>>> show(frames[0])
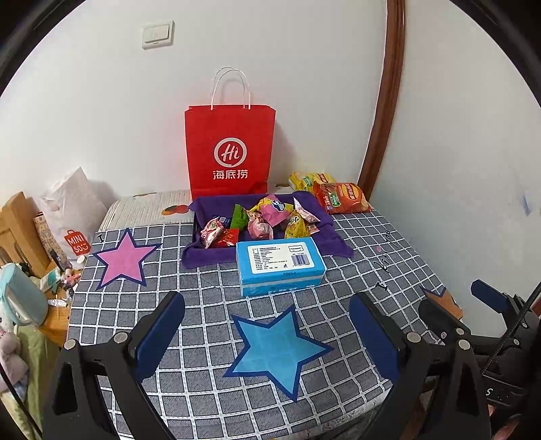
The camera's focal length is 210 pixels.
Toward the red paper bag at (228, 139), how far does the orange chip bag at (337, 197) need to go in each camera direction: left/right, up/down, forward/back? 12.1 in left; 4.9 in up; 4.7 in back
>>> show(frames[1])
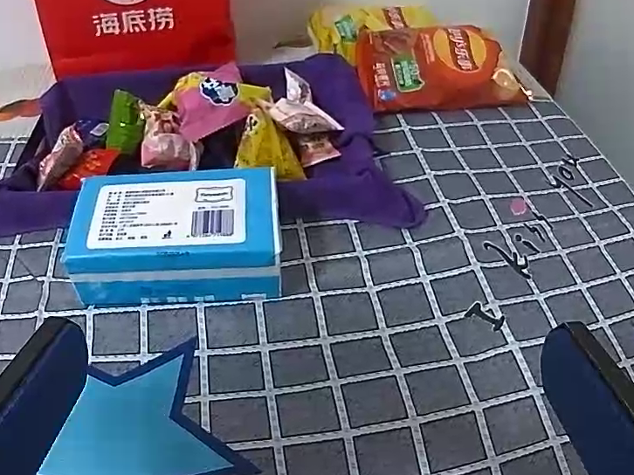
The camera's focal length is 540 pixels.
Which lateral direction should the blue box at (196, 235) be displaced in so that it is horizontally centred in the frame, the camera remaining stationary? right
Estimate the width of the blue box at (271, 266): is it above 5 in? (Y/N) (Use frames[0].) N
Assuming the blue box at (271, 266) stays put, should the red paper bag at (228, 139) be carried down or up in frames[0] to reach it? down
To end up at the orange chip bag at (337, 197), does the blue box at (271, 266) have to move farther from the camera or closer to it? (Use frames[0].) farther
